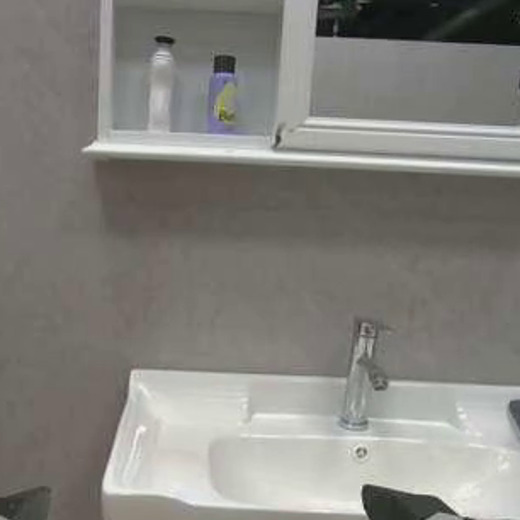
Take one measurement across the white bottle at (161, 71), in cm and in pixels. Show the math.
True size ≈ 14.9 cm
Opposite edges: (160, 132), (163, 36)
Size in pixels = √((163 - 160)² + (132 - 36)²) = 96 px
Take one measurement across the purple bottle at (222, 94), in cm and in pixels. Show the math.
True size ≈ 12.0 cm
Opposite edges: (222, 55), (222, 133)
Size in pixels = 133 - 55 = 78 px
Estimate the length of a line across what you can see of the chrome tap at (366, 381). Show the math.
True size ≈ 19.1 cm
Opposite edges: (359, 430), (376, 322)
Size in pixels = √((376 - 359)² + (430 - 322)²) = 109 px
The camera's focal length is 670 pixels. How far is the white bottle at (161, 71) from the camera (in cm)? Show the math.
Distance = focal length × true size / size in pixels = 670 × 14.9 / 96 = 104.0 cm
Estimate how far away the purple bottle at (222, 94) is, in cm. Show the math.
Distance = focal length × true size / size in pixels = 670 × 12.0 / 78 = 103.1 cm
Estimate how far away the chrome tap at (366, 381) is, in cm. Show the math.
Distance = focal length × true size / size in pixels = 670 × 19.1 / 109 = 117.4 cm
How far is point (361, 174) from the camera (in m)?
1.128
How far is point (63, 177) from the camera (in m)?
1.141
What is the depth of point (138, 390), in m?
1.164
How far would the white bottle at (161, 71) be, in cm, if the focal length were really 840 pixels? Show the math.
Distance = focal length × true size / size in pixels = 840 × 14.9 / 96 = 130.4 cm
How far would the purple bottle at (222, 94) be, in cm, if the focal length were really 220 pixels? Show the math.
Distance = focal length × true size / size in pixels = 220 × 12.0 / 78 = 33.8 cm
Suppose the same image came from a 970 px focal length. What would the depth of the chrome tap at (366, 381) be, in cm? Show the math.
Distance = focal length × true size / size in pixels = 970 × 19.1 / 109 = 170.0 cm
